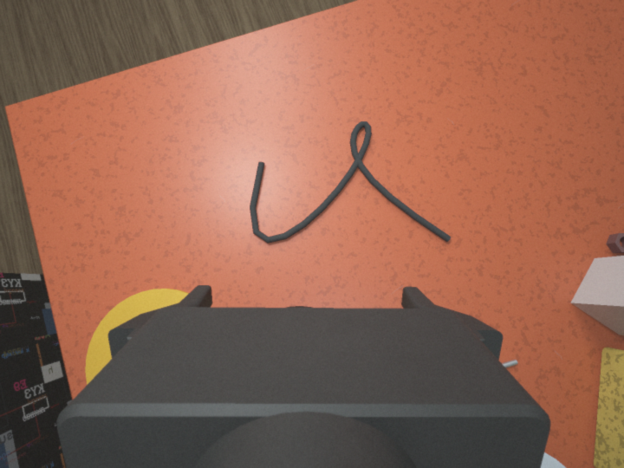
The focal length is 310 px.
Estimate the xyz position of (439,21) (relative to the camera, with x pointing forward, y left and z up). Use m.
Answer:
(0.245, -0.100, 0.166)

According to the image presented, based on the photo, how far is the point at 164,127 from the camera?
0.741ft

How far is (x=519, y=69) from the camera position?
0.239m

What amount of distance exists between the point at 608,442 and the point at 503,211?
0.151 meters

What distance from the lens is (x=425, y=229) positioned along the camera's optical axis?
0.218m

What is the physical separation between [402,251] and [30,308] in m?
0.712

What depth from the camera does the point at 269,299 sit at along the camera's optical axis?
20.8 cm

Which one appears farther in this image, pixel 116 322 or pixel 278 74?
pixel 278 74

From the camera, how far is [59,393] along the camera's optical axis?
0.588m

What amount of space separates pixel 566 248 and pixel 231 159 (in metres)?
0.242

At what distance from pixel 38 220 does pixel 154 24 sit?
1018 mm

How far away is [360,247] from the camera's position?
21.5 cm

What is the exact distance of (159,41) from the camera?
0.949 meters

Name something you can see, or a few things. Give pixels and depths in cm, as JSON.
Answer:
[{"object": "nut", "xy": [615, 243], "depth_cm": 21.2}]

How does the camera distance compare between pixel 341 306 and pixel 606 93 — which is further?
pixel 606 93

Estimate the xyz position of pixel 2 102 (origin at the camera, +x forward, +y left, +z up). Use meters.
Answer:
(0.907, 0.895, 0.379)

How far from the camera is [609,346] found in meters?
0.208

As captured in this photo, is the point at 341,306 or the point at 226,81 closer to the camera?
the point at 341,306
